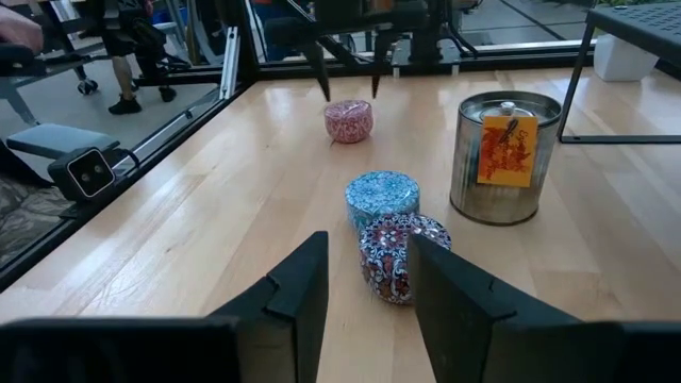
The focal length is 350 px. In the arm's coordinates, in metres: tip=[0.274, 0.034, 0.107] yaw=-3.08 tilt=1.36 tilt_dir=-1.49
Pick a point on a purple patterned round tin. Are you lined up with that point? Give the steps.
Purple patterned round tin: pixel (384, 235)
Spot straight below the gripper: below the picture
Gap right in the picture ~ 0.009 m
Gap up in the picture ~ 0.102 m
Picture right, in the arm's axes = (cos(yaw), sin(yaw)) = (cos(-3.08), sin(-3.08)) = (-0.998, -0.062)
Picture up, in the arm's axes = (-sin(yaw), cos(yaw)) = (0.062, -0.998)
Move = gap right * picture right + gap up * picture up = 0.009 * (-0.998, -0.062) + 0.102 * (0.062, -0.998) = (-0.003, -0.102) m
Target = tip + move = (0.274, 0.034) + (-0.003, -0.102) = (0.271, -0.068) m
Length of the move = sqrt((-0.003)**2 + (-0.102)**2) = 0.102 m
Lined up (within 0.02 m)? 0.102 >= 0.02, so no
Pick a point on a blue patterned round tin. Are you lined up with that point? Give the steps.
Blue patterned round tin: pixel (381, 193)
Spot straight below the gripper: below the picture
Gap right in the picture ~ 0.013 m
Gap up in the picture ~ 0.158 m
Picture right, in the arm's axes = (cos(yaw), sin(yaw)) = (cos(-3.08), sin(-3.08)) = (-0.998, -0.062)
Picture up, in the arm's axes = (-sin(yaw), cos(yaw)) = (0.062, -0.998)
Move = gap right * picture right + gap up * picture up = 0.013 * (-0.998, -0.062) + 0.158 * (0.062, -0.998) = (-0.003, -0.158) m
Target = tip + move = (0.274, 0.034) + (-0.003, -0.158) = (0.271, -0.124) m
Length of the move = sqrt((-0.003)**2 + (-0.158)**2) = 0.158 m
Lined up (within 0.02 m)? 0.158 >= 0.02, so no
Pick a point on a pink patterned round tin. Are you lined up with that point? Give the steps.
Pink patterned round tin: pixel (348, 116)
Spot straight below the gripper: below the picture
Gap right in the picture ~ -0.011 m
Gap up in the picture ~ 0.324 m
Picture right, in the arm's axes = (cos(yaw), sin(yaw)) = (cos(-3.08), sin(-3.08)) = (-0.998, -0.062)
Picture up, in the arm's axes = (-sin(yaw), cos(yaw)) = (0.062, -0.998)
Move = gap right * picture right + gap up * picture up = -0.011 * (-0.998, -0.062) + 0.324 * (0.062, -0.998) = (0.031, -0.323) m
Target = tip + move = (0.274, 0.034) + (0.031, -0.323) = (0.305, -0.289) m
Length of the move = sqrt(0.031**2 + (-0.323)**2) = 0.324 m
Lined up (within 0.02 m)? 0.324 >= 0.02, so no
